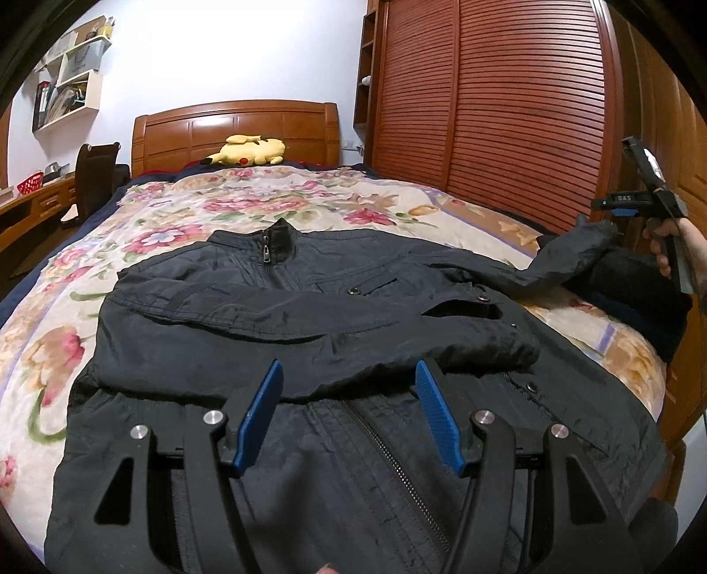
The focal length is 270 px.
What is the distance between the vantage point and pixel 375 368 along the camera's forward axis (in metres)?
0.20

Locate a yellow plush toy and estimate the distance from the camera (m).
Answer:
[247, 150], 1.357 m

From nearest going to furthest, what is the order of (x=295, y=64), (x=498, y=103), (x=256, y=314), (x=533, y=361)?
(x=533, y=361)
(x=256, y=314)
(x=498, y=103)
(x=295, y=64)

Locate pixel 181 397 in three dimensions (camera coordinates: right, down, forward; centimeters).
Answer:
(-14.1, 8.6, 18.1)

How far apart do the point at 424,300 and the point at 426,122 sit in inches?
46.81

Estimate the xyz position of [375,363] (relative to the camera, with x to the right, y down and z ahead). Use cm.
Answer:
(1.8, 5.4, 20.5)

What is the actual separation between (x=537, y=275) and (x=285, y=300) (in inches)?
14.69

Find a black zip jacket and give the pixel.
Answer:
[309,318]

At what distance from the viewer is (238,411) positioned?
0.250 ft

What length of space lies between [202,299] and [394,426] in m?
0.25

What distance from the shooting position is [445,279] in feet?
1.26

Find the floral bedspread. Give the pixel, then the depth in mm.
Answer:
(309, 208), 775 mm

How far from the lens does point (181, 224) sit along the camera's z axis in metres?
0.61

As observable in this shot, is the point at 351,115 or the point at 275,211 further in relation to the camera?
the point at 351,115

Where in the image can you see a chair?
(92, 177)

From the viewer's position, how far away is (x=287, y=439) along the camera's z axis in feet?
0.51

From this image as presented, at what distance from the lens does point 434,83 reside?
37.82 inches

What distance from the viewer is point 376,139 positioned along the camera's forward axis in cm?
152.6

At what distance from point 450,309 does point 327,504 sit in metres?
0.23

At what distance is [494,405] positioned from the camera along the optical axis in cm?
18.2

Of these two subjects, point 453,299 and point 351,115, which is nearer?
point 453,299
